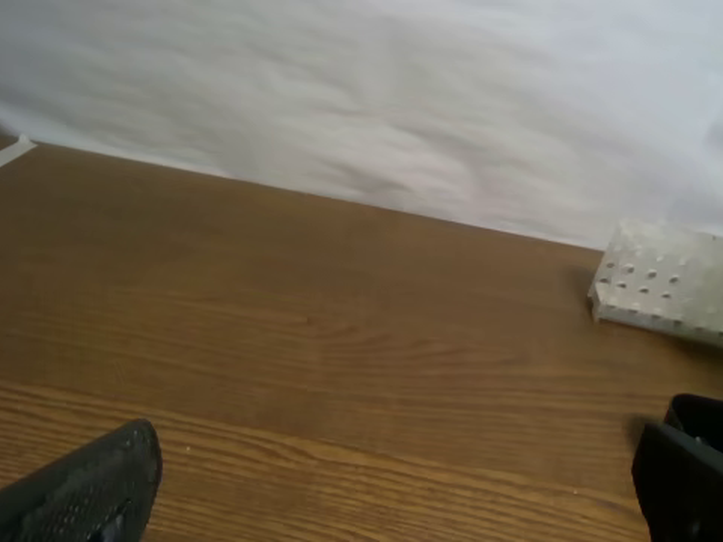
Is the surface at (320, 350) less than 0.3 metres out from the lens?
no
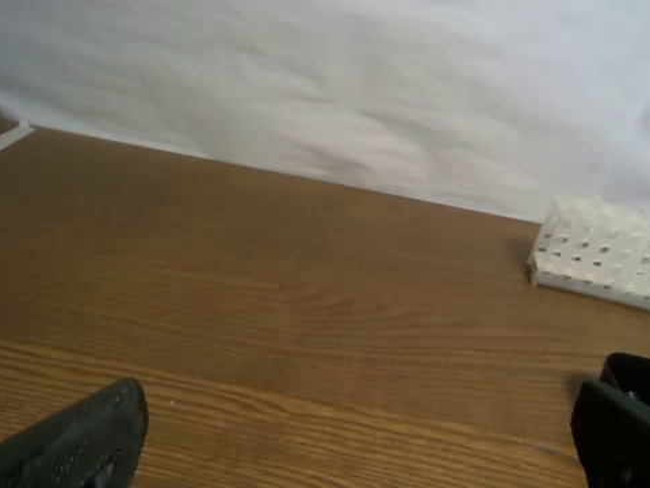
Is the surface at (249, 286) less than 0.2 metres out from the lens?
no
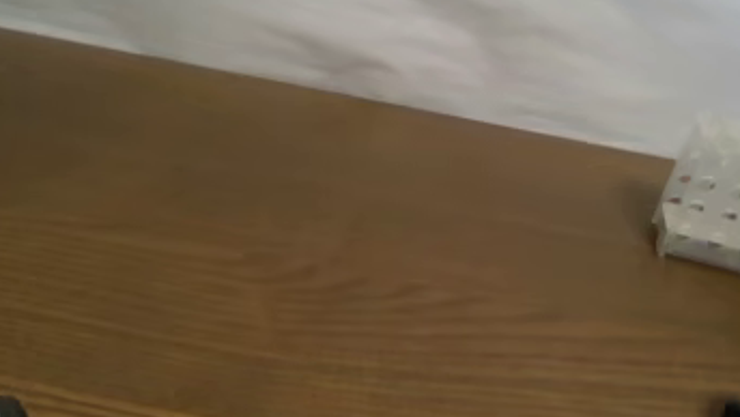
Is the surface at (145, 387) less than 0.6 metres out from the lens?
yes
